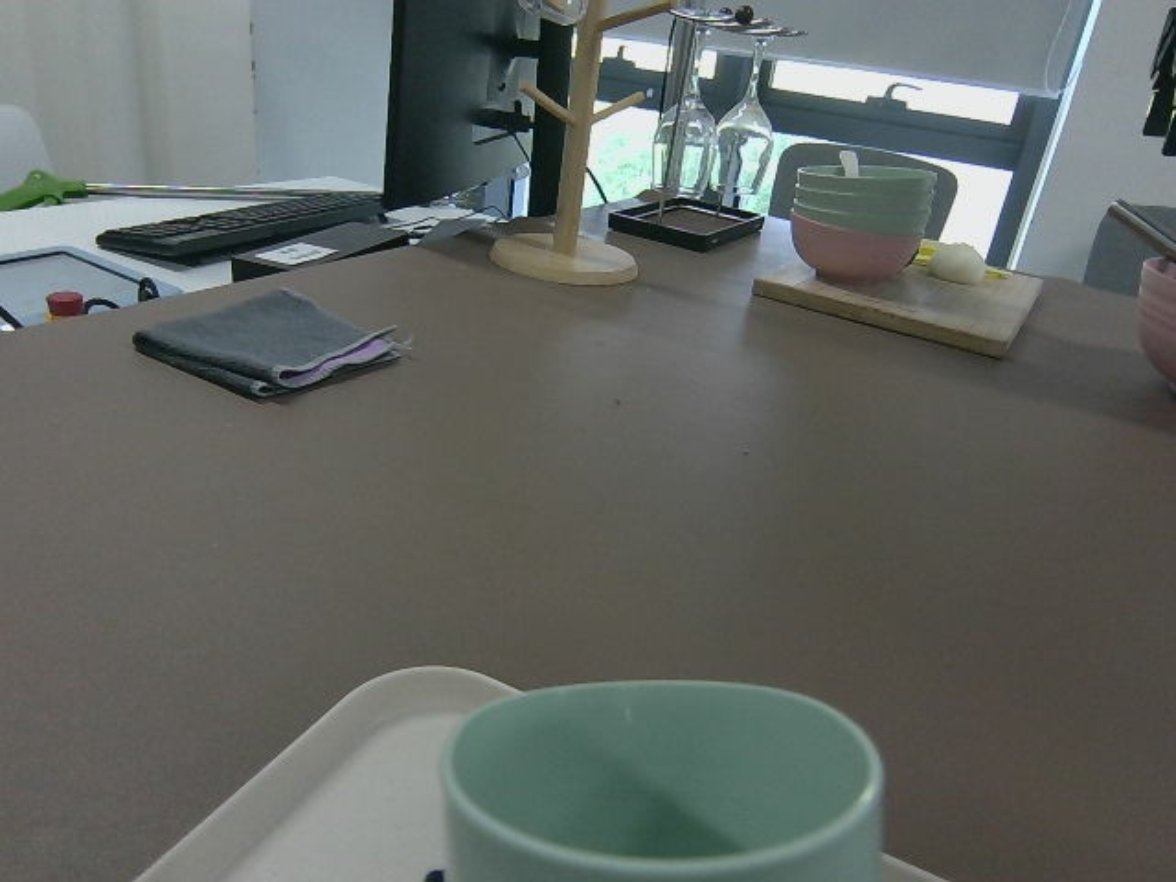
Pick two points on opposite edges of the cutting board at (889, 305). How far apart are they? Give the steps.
Actual size: about 25.9 cm
Endpoints: (756, 294), (1026, 317)
Size in pixels = sqrt((1026 - 756)^2 + (317 - 294)^2) = 271 px
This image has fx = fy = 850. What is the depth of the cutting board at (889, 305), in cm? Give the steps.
Distance from the camera = focal length * actual size / size in pixels = 850 * 25.9 / 271 = 81.2 cm
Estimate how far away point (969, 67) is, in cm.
204.4
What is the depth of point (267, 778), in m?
0.244
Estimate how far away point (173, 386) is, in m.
0.501
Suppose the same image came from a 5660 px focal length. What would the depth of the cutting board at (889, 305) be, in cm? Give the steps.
Distance from the camera = focal length * actual size / size in pixels = 5660 * 25.9 / 271 = 540.9 cm
